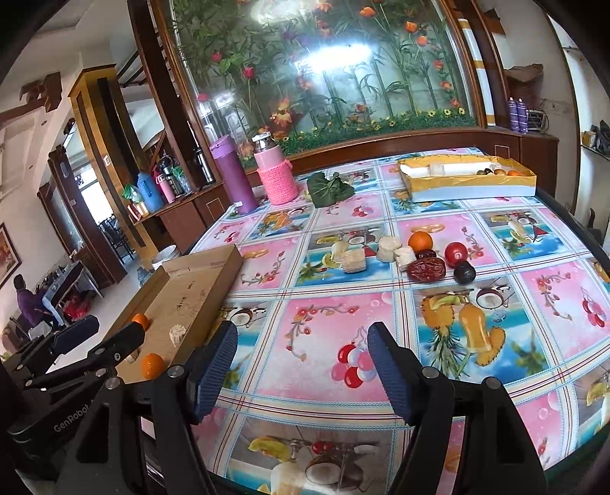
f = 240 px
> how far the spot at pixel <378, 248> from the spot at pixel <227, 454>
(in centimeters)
27.8
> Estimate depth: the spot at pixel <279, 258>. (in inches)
14.7
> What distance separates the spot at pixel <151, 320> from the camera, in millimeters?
335
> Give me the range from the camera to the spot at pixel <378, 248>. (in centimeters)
28.2
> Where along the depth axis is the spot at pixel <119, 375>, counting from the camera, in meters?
0.243
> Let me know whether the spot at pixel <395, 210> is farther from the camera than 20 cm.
Yes
